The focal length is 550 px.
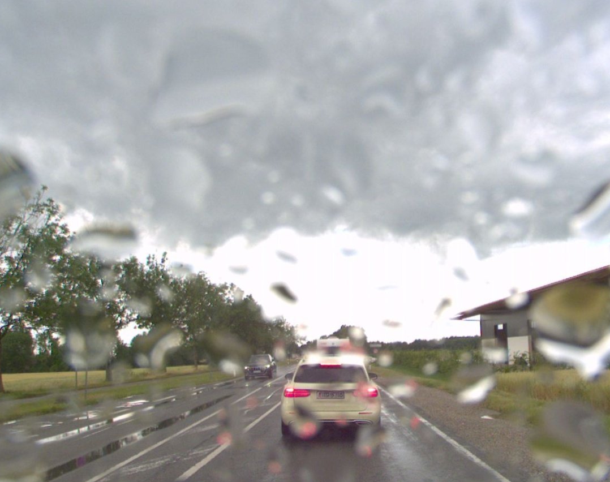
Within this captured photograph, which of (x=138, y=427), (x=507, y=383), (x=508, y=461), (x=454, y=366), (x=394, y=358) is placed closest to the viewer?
(x=508, y=461)

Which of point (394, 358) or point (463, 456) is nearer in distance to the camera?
point (463, 456)

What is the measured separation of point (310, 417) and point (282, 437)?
2.91 feet

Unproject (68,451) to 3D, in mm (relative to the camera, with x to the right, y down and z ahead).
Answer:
(-4050, 3544, 9018)

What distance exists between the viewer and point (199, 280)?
59403 mm

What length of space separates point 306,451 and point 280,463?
0.47 m

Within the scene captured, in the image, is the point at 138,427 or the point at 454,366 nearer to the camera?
the point at 138,427

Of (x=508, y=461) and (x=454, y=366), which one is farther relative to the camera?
(x=454, y=366)

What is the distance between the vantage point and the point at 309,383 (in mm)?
9006

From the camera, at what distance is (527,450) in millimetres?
8122

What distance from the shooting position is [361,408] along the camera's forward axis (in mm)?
8912

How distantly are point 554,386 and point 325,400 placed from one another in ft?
38.5

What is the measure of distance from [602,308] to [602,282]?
2416 mm

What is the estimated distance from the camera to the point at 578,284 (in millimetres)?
46364

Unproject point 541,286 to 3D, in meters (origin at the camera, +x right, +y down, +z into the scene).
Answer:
(21.46, 4.12, 49.11)

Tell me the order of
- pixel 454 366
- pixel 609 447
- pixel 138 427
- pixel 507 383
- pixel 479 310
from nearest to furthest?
pixel 609 447 → pixel 138 427 → pixel 507 383 → pixel 454 366 → pixel 479 310

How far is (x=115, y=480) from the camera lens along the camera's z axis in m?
6.50

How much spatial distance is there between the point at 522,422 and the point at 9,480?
10.1m

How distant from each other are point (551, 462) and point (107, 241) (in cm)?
4305

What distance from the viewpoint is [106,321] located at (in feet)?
129

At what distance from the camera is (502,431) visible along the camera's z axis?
10.3m

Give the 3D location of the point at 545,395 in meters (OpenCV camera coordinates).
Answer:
(8.34, 5.22, 18.04)

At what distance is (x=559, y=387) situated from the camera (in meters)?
17.3
